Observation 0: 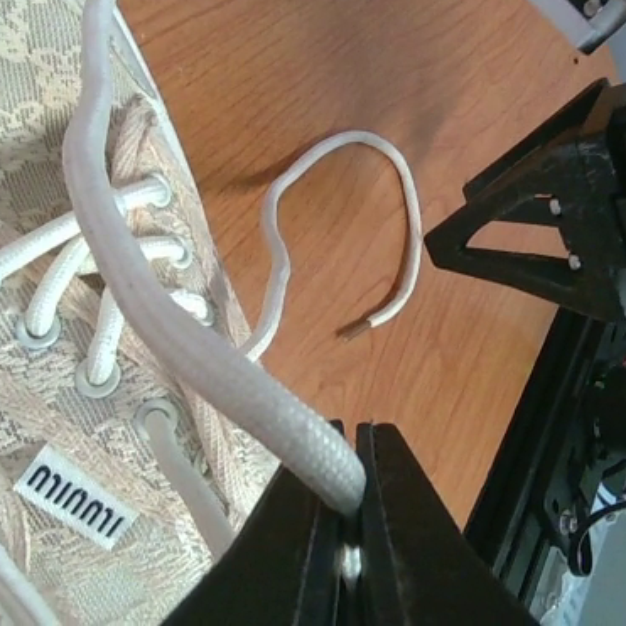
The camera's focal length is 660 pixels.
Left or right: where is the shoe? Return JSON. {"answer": "left"}
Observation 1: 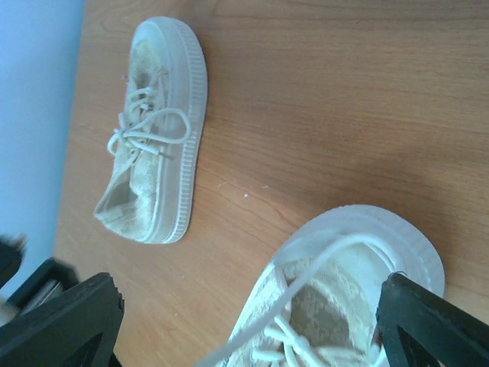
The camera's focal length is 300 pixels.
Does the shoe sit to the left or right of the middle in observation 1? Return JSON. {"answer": "left"}
